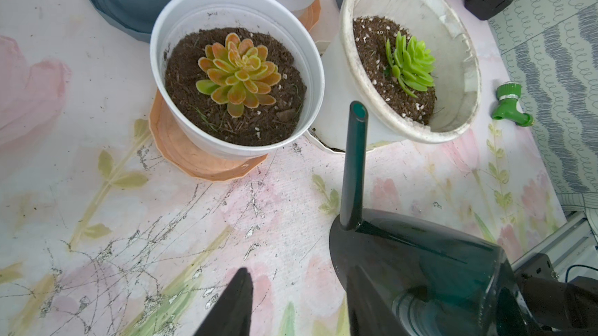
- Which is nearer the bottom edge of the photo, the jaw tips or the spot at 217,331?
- the spot at 217,331
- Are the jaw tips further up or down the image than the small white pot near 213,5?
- down
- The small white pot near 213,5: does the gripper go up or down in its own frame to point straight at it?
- up
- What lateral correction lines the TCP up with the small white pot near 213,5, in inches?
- left 2.8 in
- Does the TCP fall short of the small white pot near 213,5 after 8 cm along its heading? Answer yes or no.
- yes
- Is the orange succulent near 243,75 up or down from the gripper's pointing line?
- up
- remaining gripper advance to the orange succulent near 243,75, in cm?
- 11.6 cm
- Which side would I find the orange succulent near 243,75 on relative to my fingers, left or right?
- left
